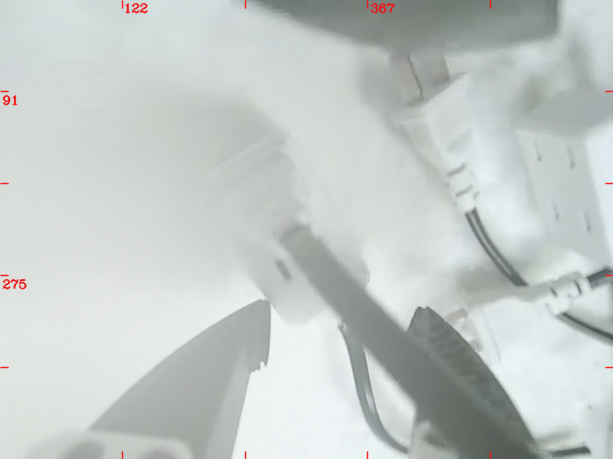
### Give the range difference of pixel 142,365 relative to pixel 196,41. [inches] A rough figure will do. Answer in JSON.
{"estimate_in": 1}

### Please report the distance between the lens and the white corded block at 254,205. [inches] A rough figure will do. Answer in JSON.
{"estimate_in": 4}

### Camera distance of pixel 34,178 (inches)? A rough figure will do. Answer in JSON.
{"estimate_in": 5}

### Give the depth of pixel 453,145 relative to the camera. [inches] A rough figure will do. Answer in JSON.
{"estimate_in": 5}

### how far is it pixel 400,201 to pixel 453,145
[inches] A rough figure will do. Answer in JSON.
{"estimate_in": 1}

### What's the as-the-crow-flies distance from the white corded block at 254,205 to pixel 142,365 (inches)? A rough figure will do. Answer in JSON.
{"estimate_in": 3}

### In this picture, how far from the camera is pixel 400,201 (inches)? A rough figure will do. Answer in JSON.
{"estimate_in": 5}

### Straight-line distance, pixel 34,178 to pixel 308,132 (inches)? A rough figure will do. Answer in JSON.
{"estimate_in": 3}

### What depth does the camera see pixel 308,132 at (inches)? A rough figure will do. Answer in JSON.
{"estimate_in": 5}

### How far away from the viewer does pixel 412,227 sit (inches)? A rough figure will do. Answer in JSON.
{"estimate_in": 6}

